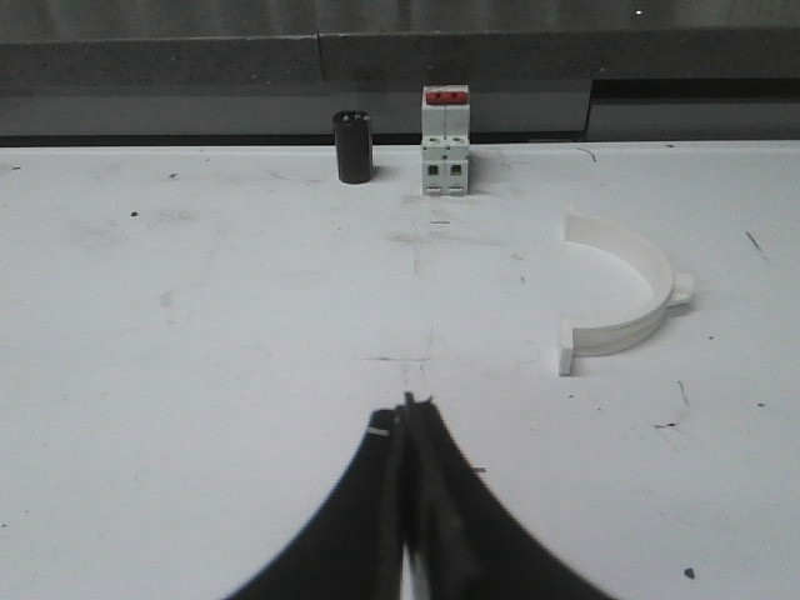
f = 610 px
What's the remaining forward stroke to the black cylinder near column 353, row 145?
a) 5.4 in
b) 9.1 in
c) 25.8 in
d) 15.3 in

d) 15.3 in

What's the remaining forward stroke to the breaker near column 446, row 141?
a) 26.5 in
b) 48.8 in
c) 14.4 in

c) 14.4 in

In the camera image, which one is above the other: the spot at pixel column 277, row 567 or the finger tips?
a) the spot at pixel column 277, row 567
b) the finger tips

b) the finger tips

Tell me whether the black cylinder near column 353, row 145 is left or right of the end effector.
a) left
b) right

a) left

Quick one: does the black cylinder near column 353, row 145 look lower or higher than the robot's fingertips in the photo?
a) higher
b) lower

a) higher

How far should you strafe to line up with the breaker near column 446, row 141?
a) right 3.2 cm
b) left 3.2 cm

a) right 3.2 cm

